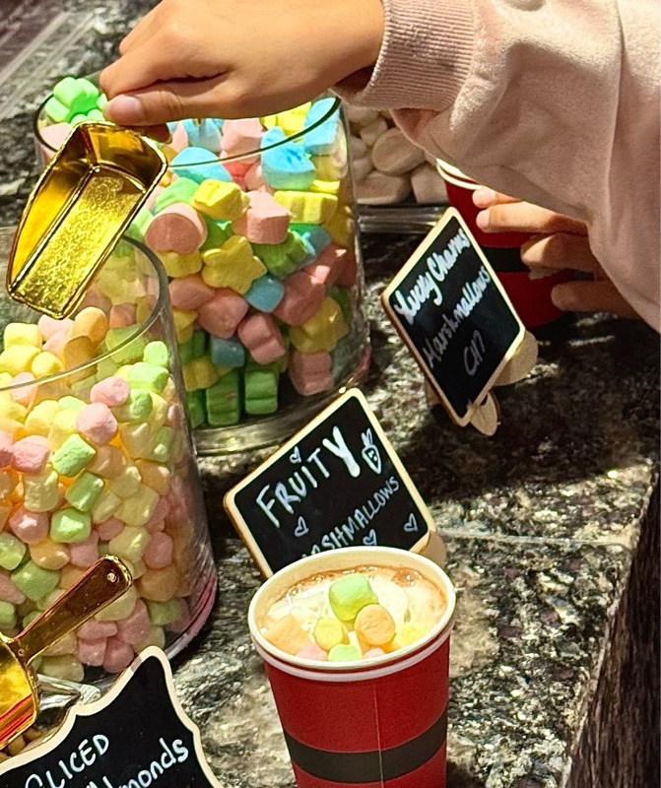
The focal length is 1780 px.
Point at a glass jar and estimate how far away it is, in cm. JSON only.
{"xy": [257, 268], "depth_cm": 86.6}
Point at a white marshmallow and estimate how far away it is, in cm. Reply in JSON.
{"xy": [396, 154], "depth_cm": 107.8}
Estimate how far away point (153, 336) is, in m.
0.760
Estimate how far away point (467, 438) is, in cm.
94.0
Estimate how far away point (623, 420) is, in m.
0.941
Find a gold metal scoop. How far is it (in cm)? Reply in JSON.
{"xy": [80, 214], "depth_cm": 78.3}
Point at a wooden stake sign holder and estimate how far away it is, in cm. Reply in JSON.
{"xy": [458, 324], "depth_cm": 91.4}
